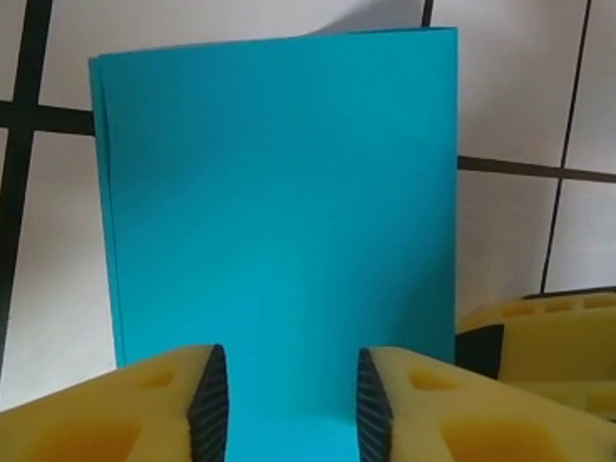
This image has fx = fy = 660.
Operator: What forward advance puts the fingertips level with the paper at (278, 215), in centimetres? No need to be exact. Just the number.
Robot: 5
